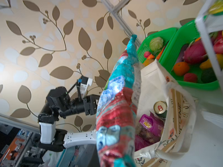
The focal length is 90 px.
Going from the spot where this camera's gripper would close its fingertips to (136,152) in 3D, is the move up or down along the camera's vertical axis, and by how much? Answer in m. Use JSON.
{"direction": "down", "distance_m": 0.103}

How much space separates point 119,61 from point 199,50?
20.40 inches

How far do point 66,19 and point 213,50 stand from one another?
770 millimetres

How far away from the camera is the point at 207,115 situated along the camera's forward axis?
31.1cm

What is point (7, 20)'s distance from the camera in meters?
0.506

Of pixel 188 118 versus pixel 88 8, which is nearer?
pixel 188 118

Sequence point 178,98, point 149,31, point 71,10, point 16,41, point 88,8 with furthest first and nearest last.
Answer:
1. point 149,31
2. point 88,8
3. point 71,10
4. point 16,41
5. point 178,98

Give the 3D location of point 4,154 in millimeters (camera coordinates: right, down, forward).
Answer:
(-702, 436, 607)

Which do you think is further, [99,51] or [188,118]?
[99,51]

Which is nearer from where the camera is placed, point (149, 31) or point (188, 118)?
point (188, 118)

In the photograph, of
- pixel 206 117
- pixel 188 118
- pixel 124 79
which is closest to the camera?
pixel 124 79

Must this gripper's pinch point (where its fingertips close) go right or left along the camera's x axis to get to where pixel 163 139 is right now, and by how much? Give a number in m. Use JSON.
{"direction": "right", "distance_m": 0.119}

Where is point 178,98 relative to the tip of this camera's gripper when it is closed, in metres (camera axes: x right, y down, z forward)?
(0.183, -0.011, 0.162)

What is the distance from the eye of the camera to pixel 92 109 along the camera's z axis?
1.195ft

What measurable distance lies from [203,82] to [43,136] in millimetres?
738

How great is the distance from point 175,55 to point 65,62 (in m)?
0.723

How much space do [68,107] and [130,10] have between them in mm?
741

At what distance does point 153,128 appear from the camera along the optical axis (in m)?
0.370

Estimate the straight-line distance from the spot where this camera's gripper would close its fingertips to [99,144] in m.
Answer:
0.031

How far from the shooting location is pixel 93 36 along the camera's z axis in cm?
73.9

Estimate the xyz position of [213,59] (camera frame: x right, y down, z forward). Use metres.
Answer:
(0.240, -0.053, 0.227)

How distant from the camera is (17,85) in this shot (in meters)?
0.577

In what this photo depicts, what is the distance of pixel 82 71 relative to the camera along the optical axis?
74.4 centimetres

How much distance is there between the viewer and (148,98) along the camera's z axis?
0.489 meters

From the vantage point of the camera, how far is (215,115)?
0.978ft

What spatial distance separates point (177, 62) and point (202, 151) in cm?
39.6

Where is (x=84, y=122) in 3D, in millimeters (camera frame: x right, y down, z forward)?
(-239, 321, 833)
